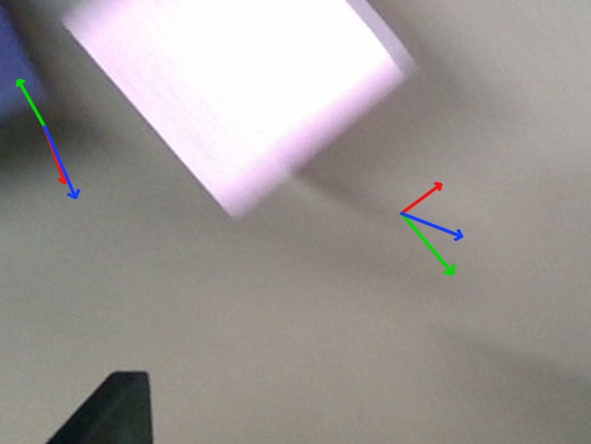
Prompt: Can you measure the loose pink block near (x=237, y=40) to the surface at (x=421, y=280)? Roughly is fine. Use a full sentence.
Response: From the loose pink block near (x=237, y=40) to the surface at (x=421, y=280) it is 0.11 m.

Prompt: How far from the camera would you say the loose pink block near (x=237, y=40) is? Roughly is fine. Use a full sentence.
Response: Seen from the camera, the loose pink block near (x=237, y=40) lies at a depth of 0.19 m.

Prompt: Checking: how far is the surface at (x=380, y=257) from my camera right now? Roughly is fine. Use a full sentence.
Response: Relative to the camera, the surface at (x=380, y=257) sits at a depth of 0.26 m.

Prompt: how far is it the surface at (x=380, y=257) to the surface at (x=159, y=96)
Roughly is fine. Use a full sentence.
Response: From the surface at (x=380, y=257) to the surface at (x=159, y=96) it is 0.10 m.

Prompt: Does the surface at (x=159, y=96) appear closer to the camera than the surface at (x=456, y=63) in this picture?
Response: yes

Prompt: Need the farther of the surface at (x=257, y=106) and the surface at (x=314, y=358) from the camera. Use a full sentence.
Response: In terms of distance to the camera, between the surface at (x=257, y=106) and the surface at (x=314, y=358) the larger belongs to the surface at (x=314, y=358).

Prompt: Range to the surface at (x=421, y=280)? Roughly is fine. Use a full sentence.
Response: The camera's distance to the surface at (x=421, y=280) comes out to 0.26 m.

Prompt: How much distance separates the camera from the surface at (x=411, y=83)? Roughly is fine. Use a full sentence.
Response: From the look of it, the surface at (x=411, y=83) is 0.25 m from the camera.

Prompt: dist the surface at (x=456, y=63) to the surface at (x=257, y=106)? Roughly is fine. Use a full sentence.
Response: In the real scene, the surface at (x=456, y=63) and the surface at (x=257, y=106) are separated by 0.08 m, point to point.

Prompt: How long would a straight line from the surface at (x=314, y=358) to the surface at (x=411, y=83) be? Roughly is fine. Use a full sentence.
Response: The real-world distance between the surface at (x=314, y=358) and the surface at (x=411, y=83) is approximately 0.10 m.

